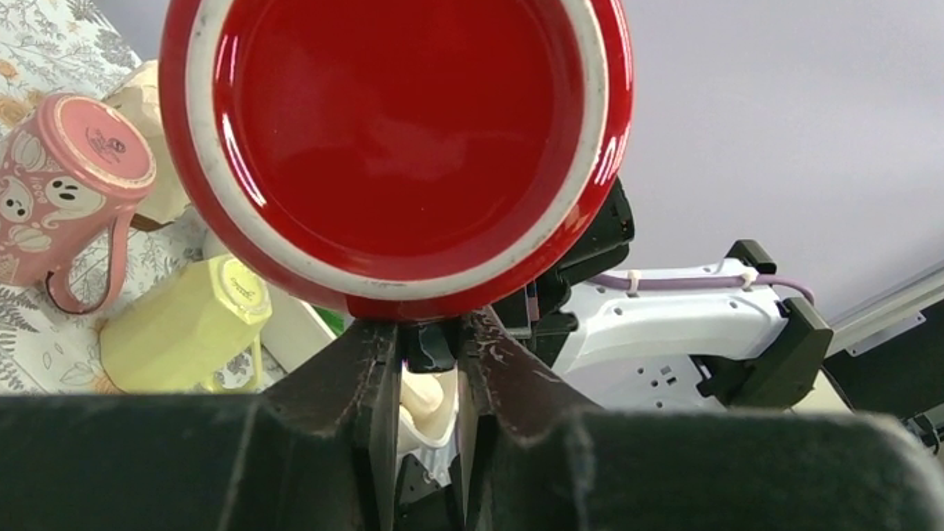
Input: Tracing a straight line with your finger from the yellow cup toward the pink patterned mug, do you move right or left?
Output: left
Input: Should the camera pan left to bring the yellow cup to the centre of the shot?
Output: yes
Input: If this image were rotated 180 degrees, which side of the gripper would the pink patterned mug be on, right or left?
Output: right
